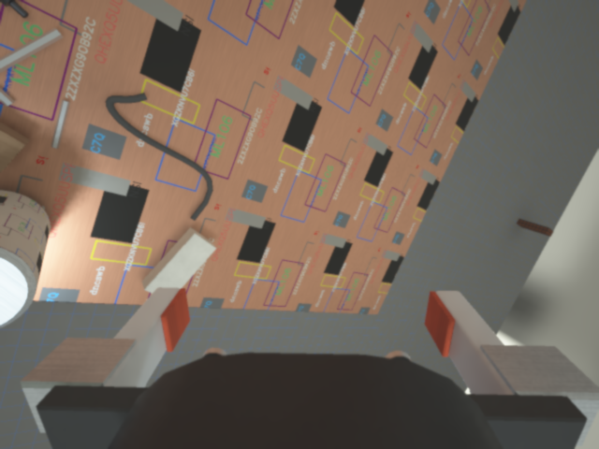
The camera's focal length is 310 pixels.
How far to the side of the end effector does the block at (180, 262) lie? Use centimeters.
14.9 cm to the left
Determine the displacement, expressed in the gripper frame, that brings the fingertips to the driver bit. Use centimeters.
21.9 cm to the left, then 5.6 cm up, then 18.6 cm forward
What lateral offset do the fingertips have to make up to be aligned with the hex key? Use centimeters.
22.5 cm to the left
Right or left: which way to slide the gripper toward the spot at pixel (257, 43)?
left
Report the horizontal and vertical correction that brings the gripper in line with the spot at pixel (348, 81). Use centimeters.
5.6 cm to the right, then 10.6 cm up
